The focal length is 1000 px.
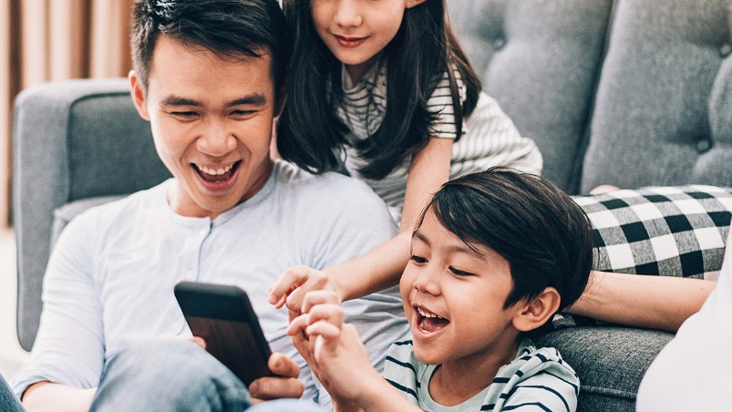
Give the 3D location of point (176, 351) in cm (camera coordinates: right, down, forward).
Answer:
(-17, 13, 91)

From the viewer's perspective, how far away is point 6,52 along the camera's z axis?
3.73 metres

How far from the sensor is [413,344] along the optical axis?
1.16 meters

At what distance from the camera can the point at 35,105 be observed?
7.06ft

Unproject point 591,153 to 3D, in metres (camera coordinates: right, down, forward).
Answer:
(0.42, -0.10, 1.89)

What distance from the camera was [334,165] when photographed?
1.50m

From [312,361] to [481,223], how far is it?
240 millimetres

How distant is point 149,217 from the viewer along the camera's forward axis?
1.40 m

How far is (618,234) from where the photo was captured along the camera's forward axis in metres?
1.33

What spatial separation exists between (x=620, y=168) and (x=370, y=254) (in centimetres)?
73

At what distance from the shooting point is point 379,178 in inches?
60.5

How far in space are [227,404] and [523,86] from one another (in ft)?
4.08

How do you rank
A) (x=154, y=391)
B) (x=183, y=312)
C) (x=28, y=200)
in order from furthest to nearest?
(x=28, y=200) > (x=183, y=312) > (x=154, y=391)

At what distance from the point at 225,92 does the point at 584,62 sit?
3.03ft

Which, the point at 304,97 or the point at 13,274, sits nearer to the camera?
the point at 304,97

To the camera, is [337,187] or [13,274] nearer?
[337,187]

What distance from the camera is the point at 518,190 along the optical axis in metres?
1.14

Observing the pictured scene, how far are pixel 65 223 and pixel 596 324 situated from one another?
1231 mm

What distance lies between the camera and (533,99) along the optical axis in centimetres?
197

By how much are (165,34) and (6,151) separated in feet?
8.94

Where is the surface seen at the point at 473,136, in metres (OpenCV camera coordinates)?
(0.17, -0.11, 1.60)

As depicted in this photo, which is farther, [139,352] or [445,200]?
[445,200]

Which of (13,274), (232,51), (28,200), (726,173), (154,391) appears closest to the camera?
(154,391)
